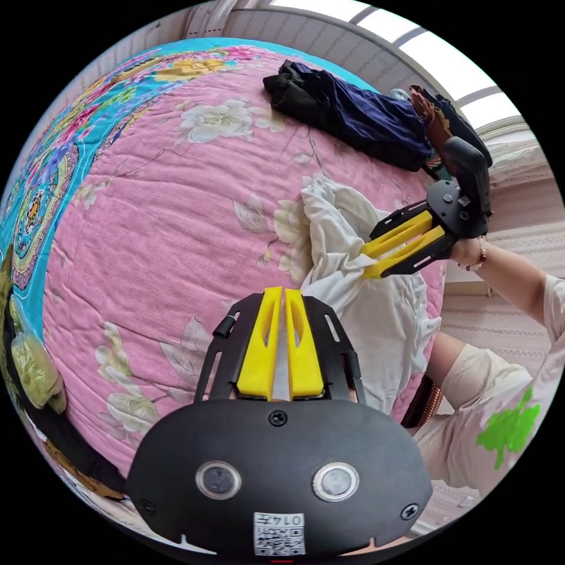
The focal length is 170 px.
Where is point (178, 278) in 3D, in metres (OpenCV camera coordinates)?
(-0.093, -0.009, 0.127)

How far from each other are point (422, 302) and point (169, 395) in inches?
15.37

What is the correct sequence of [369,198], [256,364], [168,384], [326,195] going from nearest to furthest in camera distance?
[256,364] < [168,384] < [326,195] < [369,198]

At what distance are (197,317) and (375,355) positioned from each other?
8.90 inches

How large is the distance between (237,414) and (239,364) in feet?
0.080

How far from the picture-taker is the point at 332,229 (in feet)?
0.561

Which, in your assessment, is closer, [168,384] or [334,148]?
[168,384]

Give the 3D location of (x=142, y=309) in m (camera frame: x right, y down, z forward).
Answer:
(-0.128, 0.018, 0.115)

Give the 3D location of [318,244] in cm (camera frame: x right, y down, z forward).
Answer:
(3.6, -4.7, 17.2)

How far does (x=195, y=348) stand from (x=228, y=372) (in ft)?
0.297

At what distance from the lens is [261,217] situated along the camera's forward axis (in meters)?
0.154

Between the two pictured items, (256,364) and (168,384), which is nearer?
(256,364)

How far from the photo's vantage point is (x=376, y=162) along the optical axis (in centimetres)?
22.1

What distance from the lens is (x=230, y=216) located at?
14.3cm

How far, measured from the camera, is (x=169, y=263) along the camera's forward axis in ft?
0.407

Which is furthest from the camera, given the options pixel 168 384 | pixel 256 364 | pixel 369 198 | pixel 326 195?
pixel 369 198

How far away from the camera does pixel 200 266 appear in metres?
0.135

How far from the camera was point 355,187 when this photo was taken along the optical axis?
195mm

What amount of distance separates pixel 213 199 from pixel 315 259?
0.391 feet

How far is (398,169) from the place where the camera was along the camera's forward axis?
24.2cm

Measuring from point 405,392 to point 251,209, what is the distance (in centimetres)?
40.1

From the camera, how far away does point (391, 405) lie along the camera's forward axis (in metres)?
0.214

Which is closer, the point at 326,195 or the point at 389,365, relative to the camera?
the point at 326,195
